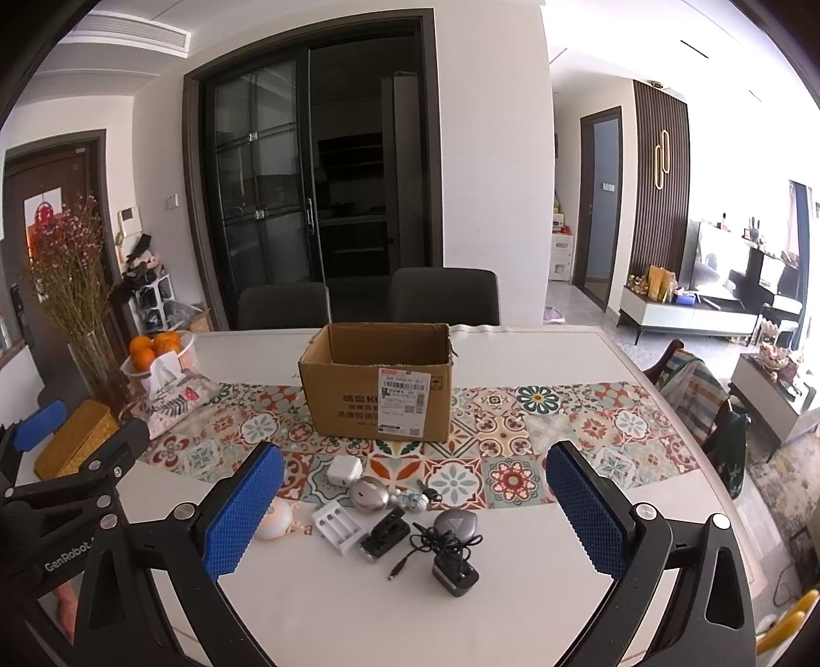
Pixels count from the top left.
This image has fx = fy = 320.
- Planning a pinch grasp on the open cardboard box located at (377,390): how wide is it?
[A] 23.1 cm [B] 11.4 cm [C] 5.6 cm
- [A]
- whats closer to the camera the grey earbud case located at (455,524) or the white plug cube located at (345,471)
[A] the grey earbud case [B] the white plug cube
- [A]
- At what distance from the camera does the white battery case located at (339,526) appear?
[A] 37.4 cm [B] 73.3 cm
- [A]
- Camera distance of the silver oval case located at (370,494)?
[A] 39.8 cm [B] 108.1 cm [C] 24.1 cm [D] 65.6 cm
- [A]
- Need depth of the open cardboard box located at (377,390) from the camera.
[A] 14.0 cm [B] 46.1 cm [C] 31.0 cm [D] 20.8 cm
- [B]
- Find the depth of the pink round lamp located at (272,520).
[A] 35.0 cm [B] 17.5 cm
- [A]
